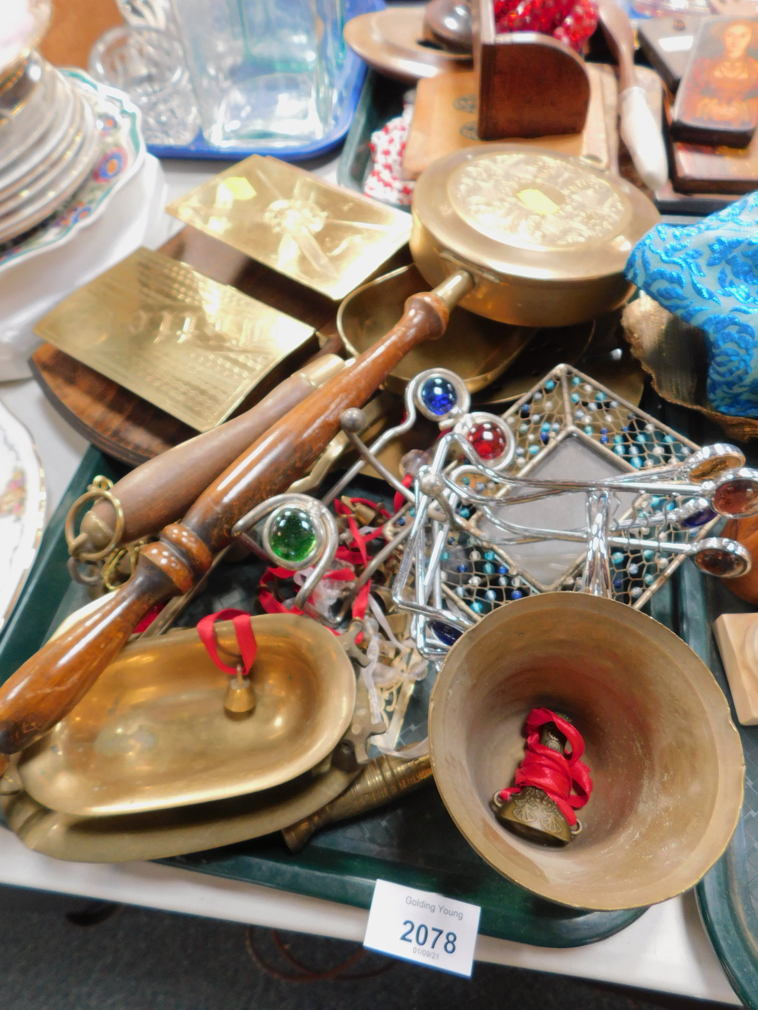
Q: Estimate the camera's range to the spot at (245, 724). Use a full sentence.
A: In camera coordinates, the spot at (245, 724) has a depth of 547 millimetres.
Q: Estimate the camera's range to the white paper at (422, 927). Use a full sentence.
A: In camera coordinates, the white paper at (422, 927) has a depth of 499 millimetres.
Q: Estimate the camera's range to the embossed brass lid at (174, 335). Use a full sentence.
A: In camera coordinates, the embossed brass lid at (174, 335) has a depth of 686 millimetres.
Q: Estimate the camera's range to the small brass bell at (537, 806). Use a full sentence.
A: In camera coordinates, the small brass bell at (537, 806) has a depth of 460 millimetres.
Q: Estimate the camera's range to the brass pan with lid at (528, 234). Use a full sentence.
A: In camera coordinates, the brass pan with lid at (528, 234) has a depth of 644 millimetres.
